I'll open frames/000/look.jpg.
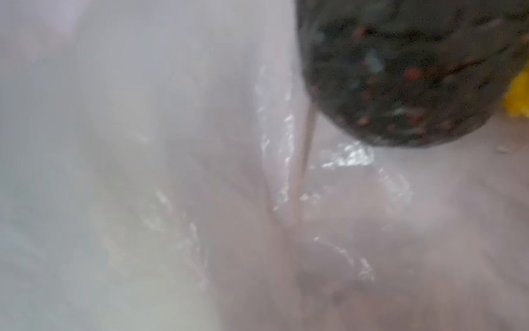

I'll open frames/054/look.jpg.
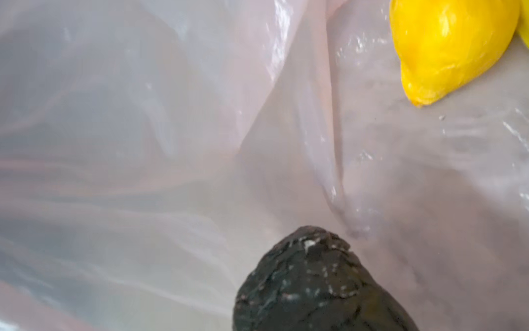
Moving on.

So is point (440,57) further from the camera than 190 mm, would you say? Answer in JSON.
{"answer": false}
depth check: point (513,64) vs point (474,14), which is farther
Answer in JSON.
{"answer": "point (513,64)"}
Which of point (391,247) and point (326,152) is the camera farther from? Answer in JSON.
{"answer": "point (326,152)"}
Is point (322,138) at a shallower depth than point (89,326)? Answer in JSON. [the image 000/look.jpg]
{"answer": true}
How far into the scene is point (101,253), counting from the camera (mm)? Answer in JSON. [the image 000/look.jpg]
{"answer_mm": 139}
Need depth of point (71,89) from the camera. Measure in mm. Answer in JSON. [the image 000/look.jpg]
{"answer_mm": 151}
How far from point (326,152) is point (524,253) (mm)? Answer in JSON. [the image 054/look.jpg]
{"answer_mm": 116}
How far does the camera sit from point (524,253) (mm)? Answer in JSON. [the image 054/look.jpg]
{"answer_mm": 132}
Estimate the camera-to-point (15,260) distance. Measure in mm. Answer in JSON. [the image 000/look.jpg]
{"answer_mm": 152}
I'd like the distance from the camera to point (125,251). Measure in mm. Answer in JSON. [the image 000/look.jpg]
{"answer_mm": 136}
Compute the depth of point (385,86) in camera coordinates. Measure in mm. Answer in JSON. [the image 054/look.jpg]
{"answer_mm": 186}
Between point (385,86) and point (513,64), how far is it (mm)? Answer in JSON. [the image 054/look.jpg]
{"answer_mm": 66}
